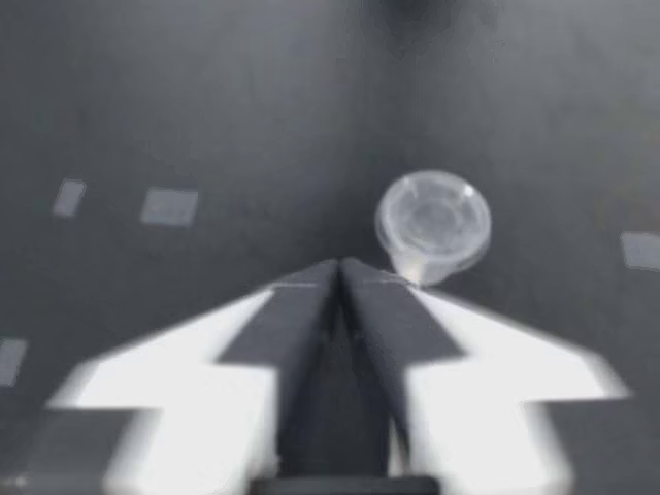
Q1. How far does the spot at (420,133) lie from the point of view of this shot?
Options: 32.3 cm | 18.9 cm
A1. 32.3 cm

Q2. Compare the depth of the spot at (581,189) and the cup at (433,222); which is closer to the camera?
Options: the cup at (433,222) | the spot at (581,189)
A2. the cup at (433,222)

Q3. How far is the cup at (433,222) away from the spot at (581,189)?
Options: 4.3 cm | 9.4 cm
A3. 9.4 cm

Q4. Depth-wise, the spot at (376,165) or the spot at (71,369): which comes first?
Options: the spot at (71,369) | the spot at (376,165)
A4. the spot at (71,369)

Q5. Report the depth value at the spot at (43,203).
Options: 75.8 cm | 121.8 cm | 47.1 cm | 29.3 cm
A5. 29.3 cm

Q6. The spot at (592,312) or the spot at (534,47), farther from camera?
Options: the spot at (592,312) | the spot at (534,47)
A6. the spot at (534,47)

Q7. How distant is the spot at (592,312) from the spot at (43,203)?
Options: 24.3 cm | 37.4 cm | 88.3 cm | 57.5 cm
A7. 24.3 cm

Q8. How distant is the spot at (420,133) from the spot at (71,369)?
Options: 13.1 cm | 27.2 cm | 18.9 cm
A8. 18.9 cm

